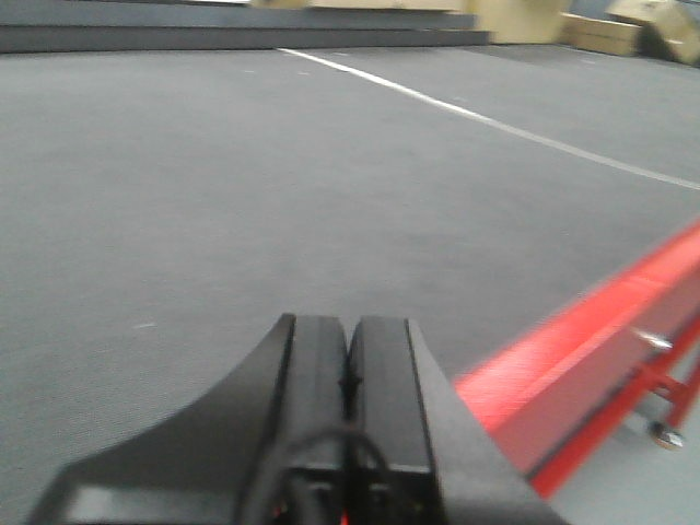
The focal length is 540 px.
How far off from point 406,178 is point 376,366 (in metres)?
0.495

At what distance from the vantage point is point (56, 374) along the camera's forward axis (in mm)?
284

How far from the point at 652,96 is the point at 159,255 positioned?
1233 millimetres

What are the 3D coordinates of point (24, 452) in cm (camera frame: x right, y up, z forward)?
(-14.1, -9.7, 24.3)

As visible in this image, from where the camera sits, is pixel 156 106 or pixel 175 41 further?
pixel 175 41

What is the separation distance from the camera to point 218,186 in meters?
0.519

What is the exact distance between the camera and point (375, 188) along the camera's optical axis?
54.8cm

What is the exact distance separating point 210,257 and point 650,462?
54.24 inches

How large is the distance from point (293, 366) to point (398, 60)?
118.9 centimetres

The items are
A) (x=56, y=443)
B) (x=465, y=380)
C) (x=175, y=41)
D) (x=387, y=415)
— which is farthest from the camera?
(x=175, y=41)

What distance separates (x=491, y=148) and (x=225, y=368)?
0.541 m

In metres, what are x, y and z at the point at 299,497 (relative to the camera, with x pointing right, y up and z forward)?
(-0.005, -0.036, 0.075)

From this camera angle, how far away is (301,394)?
9.6cm

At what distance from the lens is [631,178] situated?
0.696 m

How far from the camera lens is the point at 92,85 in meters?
0.778

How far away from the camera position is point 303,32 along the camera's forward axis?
118.0cm

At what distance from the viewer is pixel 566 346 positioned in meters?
0.357

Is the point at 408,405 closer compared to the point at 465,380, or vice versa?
the point at 408,405

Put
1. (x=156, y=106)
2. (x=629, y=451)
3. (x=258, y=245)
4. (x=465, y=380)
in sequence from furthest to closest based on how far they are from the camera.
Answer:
(x=629, y=451) > (x=156, y=106) > (x=258, y=245) > (x=465, y=380)

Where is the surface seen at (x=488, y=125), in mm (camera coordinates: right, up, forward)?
(231, 170, 837)

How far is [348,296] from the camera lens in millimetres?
377

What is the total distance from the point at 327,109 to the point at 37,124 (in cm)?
37.7

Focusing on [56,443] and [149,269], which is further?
[149,269]
